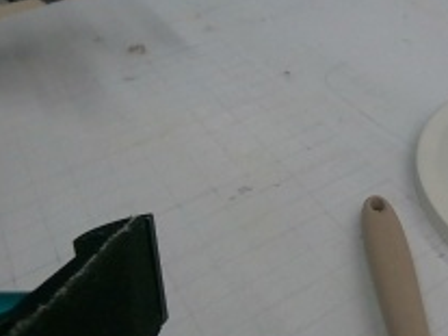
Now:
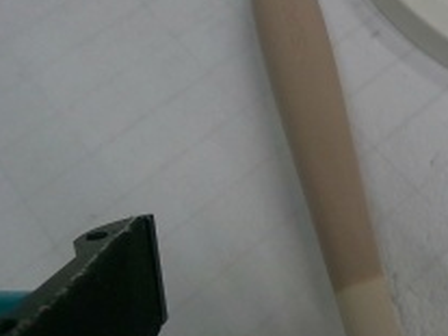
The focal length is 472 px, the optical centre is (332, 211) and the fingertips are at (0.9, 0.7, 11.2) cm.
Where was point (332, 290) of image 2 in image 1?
out of view
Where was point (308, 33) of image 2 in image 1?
[397, 252]
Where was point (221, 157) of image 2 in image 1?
[336, 327]
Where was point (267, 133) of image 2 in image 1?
[367, 314]
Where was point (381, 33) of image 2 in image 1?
[445, 255]
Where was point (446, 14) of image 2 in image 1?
out of view
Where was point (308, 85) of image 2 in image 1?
[397, 285]
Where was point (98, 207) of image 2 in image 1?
out of view
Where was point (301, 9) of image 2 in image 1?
[394, 238]
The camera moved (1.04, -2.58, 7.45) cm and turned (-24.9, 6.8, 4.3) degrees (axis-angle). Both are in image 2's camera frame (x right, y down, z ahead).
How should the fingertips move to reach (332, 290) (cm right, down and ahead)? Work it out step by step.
Same point in image 1: out of view, so can't triangulate
Depth by eye ≈ 13.3 cm
Right of the camera = (x - centre x) · depth / focal length = (332 - 332) · 13.3 / 472 = 0.0 cm
Down from the camera = (y - centre y) · depth / focal length = (290 - 211) · 13.3 / 472 = 2.2 cm
From the fingertips = (right, down, depth) - fingertips = (0.0, 2.2, 13.3) - (0.9, 0.7, 11.2) = (-0.9, 1.5, 2.1) cm
Between the fingers? no
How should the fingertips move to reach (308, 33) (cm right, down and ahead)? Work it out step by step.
Same point in image 1: (397, 252)
Lens distortion: small
Without the rotation = (397, 252) rotated by (24.9, -6.8, -4.3) degrees = (337, 37)
Shift in x = 337 - 308 = 29 px
Pixels from centre = 337 - 332 = 5 px
Depth = (focal length · move right - pixels from centre · move ahead) / shift = (472 · 1.04 - 5 · 7.45) / 29 = (490.88 - 37.25) / 29 = 453.63 / 29 = 15.6 cm
Right of the camera = (x - centre x) · depth / focal length = (308 - 332) · 15.6 / 472 = -0.8 cm
Down from the camera = (y - centre y) · depth / focal length = (33 - 211) · 15.6 / 472 = -5.9 cm
From the fingertips = (right, down, depth) - fingertips = (-0.8, -5.9, 15.6) - (0.9, 0.7, 11.2) = (-1.7, -6.6, 4.4) cm
Between the fingers? no
